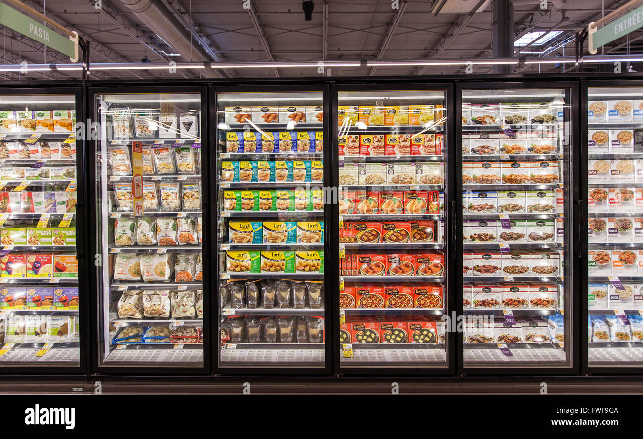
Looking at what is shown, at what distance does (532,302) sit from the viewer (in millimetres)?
3283

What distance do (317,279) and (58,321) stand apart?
7.99 feet

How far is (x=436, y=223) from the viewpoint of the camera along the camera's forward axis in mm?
3303

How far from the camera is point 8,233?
3.26 m

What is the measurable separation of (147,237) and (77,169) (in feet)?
2.57

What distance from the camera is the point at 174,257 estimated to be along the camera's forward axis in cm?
343

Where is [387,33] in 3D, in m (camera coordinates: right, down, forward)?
(1.33, -3.79, 7.33)

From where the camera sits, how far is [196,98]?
3.11m

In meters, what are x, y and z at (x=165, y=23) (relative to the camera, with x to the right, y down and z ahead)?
(-2.16, -2.72, 5.01)

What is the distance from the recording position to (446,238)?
9.69ft

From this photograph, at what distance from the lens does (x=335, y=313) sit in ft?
9.62

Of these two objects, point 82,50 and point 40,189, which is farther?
point 40,189

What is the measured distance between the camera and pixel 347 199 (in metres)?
3.32

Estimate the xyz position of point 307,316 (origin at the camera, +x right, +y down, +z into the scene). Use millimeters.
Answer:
(-137, 946, 3502)

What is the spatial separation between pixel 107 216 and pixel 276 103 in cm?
178

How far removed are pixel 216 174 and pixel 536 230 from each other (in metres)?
2.85

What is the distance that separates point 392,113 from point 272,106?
1122 millimetres

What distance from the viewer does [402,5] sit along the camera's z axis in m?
5.74

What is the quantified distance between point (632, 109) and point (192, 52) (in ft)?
19.7
